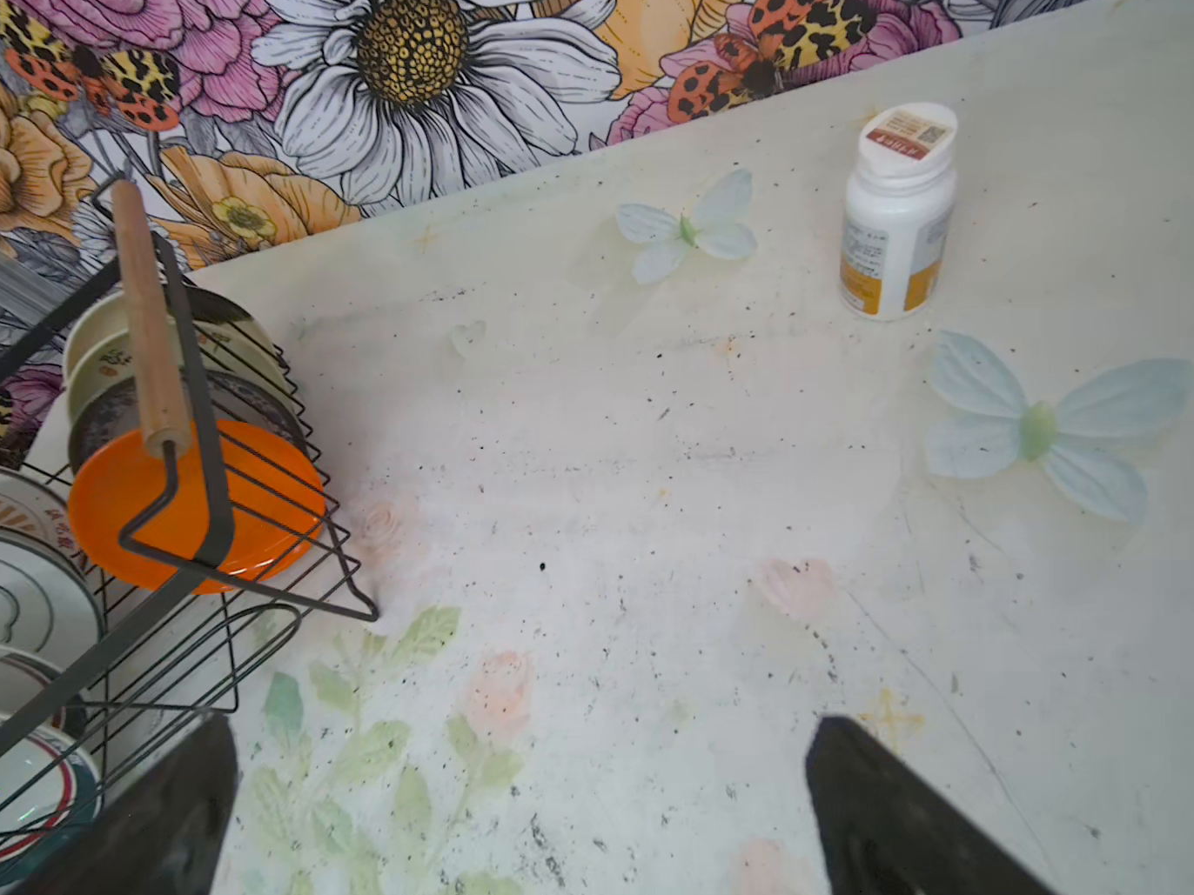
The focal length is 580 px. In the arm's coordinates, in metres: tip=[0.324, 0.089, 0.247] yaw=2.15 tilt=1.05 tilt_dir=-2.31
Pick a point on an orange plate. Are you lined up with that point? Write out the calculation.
Orange plate: pixel (118, 482)
Going straight down, the gripper lands at: (715, 769)
Offset right in the picture ~ -0.315 m
Offset up in the picture ~ 0.147 m
Picture right, in the arm's axes = (cos(yaw), sin(yaw)) = (cos(2.15), sin(2.15)) = (-0.547, 0.837)
Picture up, in the arm's axes = (-sin(yaw), cos(yaw)) = (-0.837, -0.547)
Move = offset right * picture right + offset up * picture up = -0.315 * (-0.547, 0.837) + 0.147 * (-0.837, -0.547) = (0.049, -0.344) m
Goal = tip + move = (0.324, 0.089) + (0.049, -0.344) = (0.373, -0.255) m
Length of the move = sqrt(0.049**2 + (-0.344)**2) = 0.347 m
Lined up (within 0.02 m)? 0.347 >= 0.02, so no
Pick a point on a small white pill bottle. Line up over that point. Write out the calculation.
Small white pill bottle: pixel (902, 184)
Going straight down, the gripper lands at: (715, 769)
Offset right in the picture ~ 0.135 m
Offset up in the picture ~ 0.220 m
Picture right, in the arm's axes = (cos(yaw), sin(yaw)) = (cos(2.15), sin(2.15)) = (-0.547, 0.837)
Picture up, in the arm's axes = (-sin(yaw), cos(yaw)) = (-0.837, -0.547)
Move = offset right * picture right + offset up * picture up = 0.135 * (-0.547, 0.837) + 0.220 * (-0.837, -0.547) = (-0.258, -0.007) m
Goal = tip + move = (0.324, 0.089) + (-0.258, -0.007) = (0.066, 0.082) m
Length of the move = sqrt((-0.258)**2 + (-0.007)**2) = 0.258 m
Already lined up (within 0.02 m)? 0.258 >= 0.02, so no
